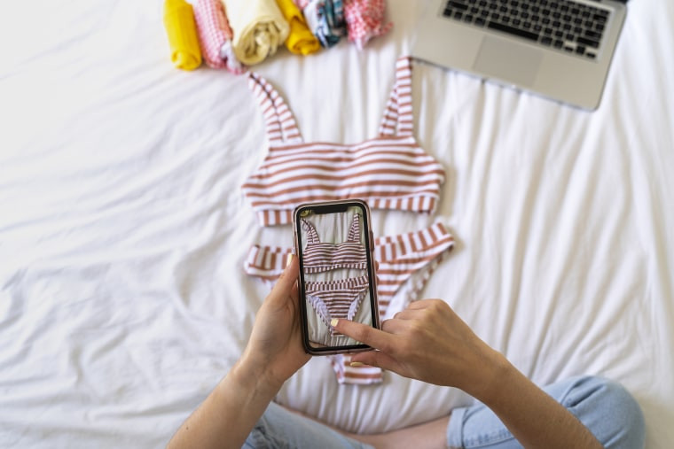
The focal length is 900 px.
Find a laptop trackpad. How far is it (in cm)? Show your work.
Pixel: (508, 61)
Edges: (478, 53), (537, 68)
Size in pixels = sqrt((537 - 478)^2 + (68 - 53)^2) = 61 px
Real size: about 9.4 cm
Depth = focal length * real size / size in pixels = 900 * 9.4 / 61 = 138.7 cm
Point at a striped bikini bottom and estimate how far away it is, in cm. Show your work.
Pixel: (390, 276)
Edges: (250, 274), (450, 250)
Size in pixels = sqrt((450 - 250)^2 + (274 - 250)^2) = 201 px
Real size: about 28.3 cm
Depth = focal length * real size / size in pixels = 900 * 28.3 / 201 = 126.7 cm
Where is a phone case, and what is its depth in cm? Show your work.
Pixel: (335, 272)
Edges: (333, 201), (335, 352)
Size in pixels = sqrt((335 - 333)^2 + (352 - 201)^2) = 151 px
Real size: about 17.5 cm
Depth = focal length * real size / size in pixels = 900 * 17.5 / 151 = 104.3 cm
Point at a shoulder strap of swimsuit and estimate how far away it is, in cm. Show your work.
Pixel: (399, 102)
Edges: (395, 135), (406, 56)
Size in pixels = sqrt((406 - 395)^2 + (135 - 56)^2) = 80 px
Real size: about 12.0 cm
Depth = focal length * real size / size in pixels = 900 * 12.0 / 80 = 135.0 cm
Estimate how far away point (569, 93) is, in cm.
134.8
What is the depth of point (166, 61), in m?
1.416
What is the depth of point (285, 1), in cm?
140.0
